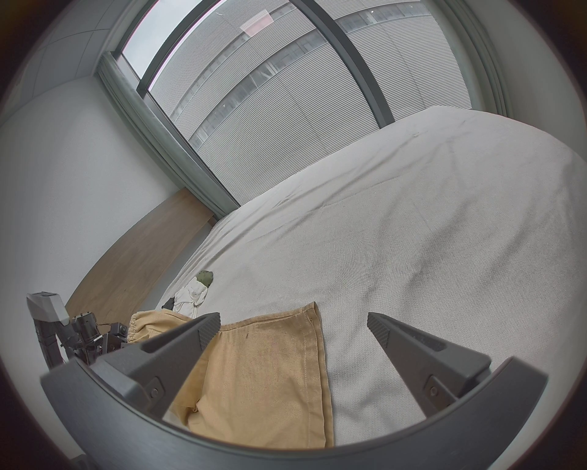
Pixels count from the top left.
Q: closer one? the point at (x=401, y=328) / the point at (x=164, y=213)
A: the point at (x=401, y=328)
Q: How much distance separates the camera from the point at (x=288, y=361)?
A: 182 millimeters
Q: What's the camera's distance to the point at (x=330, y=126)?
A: 940 millimeters
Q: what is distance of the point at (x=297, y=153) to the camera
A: 1092 millimeters
